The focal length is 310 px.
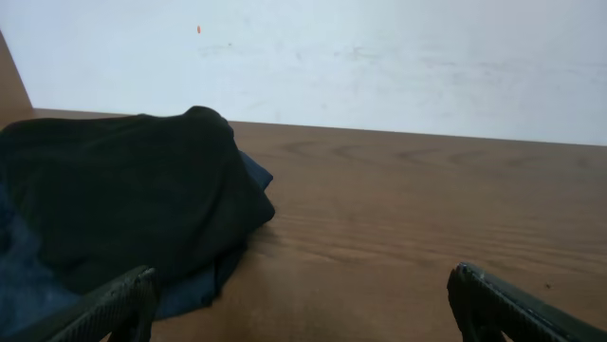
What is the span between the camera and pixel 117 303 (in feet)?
0.244

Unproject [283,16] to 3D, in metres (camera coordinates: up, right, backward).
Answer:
(0.261, -0.039, -0.517)

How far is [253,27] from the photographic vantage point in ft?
1.724

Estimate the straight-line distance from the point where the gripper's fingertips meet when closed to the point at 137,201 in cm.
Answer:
16.2

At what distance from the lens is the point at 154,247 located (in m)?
0.207

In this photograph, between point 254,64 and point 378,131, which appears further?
point 378,131

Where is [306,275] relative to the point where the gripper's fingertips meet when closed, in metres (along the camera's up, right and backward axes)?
(-0.068, 0.002, -0.209)

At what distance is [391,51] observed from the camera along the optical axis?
54.2 cm

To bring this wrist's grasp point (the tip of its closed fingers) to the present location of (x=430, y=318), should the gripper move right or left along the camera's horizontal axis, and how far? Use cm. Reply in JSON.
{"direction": "right", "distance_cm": 11.1}

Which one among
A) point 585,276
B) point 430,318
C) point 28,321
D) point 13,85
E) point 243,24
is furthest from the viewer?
point 13,85

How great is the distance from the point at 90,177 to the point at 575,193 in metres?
0.610

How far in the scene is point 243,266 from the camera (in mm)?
308

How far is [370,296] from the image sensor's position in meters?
0.287

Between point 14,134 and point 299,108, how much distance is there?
1.398 feet

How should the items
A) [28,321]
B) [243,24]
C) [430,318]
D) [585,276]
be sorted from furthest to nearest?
1. [243,24]
2. [585,276]
3. [430,318]
4. [28,321]

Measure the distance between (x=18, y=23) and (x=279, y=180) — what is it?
1.785 ft

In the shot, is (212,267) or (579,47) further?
(579,47)

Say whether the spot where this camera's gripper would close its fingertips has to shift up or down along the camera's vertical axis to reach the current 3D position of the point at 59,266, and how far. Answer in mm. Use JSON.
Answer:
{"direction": "down", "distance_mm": 23}

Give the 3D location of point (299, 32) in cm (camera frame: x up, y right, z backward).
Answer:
(23.9, -1.2, -52.9)

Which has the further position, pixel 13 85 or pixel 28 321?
pixel 13 85

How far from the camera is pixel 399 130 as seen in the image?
0.618 meters

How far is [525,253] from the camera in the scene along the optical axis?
0.347m

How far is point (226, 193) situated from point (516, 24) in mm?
568

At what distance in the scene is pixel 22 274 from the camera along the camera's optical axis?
209 mm

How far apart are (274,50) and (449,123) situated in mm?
366

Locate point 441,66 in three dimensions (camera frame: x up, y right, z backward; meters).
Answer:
(0.189, 0.245, -0.554)

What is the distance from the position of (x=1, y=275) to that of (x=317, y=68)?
1.611 ft
